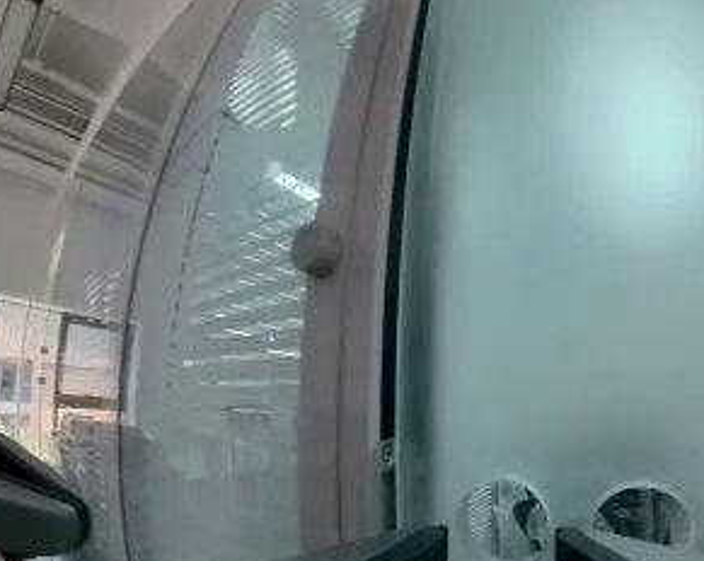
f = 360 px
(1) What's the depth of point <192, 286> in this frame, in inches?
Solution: Around 14.7 in.
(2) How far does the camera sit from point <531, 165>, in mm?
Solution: Around 181 mm.
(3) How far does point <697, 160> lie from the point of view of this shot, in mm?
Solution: Around 119 mm.
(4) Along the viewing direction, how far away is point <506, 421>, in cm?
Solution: Around 15.1 cm.
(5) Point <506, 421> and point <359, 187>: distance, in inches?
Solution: Around 6.3 in.
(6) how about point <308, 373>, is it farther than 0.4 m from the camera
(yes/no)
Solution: No.
